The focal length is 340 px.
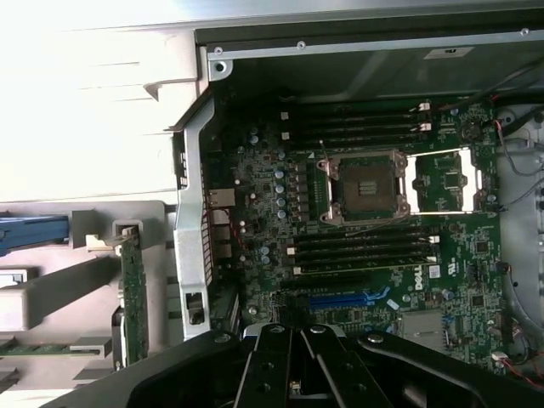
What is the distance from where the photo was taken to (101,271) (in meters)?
0.348

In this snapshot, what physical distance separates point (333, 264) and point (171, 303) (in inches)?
7.27

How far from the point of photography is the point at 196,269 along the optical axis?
20.2cm

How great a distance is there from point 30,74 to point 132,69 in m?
0.113

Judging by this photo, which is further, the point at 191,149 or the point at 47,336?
the point at 47,336

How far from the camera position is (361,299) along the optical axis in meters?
0.352

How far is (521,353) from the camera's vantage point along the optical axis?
36.3cm

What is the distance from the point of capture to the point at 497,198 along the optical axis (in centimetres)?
35.3

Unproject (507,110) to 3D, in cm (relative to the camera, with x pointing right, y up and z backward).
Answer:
(26.1, 10.8, -36.6)

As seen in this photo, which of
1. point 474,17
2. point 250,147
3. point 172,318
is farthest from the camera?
point 172,318

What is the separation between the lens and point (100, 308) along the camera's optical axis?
14.44 inches

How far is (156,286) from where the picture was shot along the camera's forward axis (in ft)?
1.203

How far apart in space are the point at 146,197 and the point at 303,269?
0.188 m

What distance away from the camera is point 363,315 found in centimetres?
35.7

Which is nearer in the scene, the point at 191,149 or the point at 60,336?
the point at 191,149

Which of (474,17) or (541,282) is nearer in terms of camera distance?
(474,17)

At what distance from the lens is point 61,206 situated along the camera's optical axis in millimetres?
363

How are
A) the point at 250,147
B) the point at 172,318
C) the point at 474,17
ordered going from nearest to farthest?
the point at 474,17
the point at 250,147
the point at 172,318

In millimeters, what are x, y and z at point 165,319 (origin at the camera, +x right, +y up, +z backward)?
(-118, -124, -371)

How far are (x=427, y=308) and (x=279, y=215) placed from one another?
18.9 cm

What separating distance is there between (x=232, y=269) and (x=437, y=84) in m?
0.271

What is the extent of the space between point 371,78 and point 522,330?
316 millimetres

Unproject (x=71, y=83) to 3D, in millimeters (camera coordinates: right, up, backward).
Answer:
(-220, 137, -365)
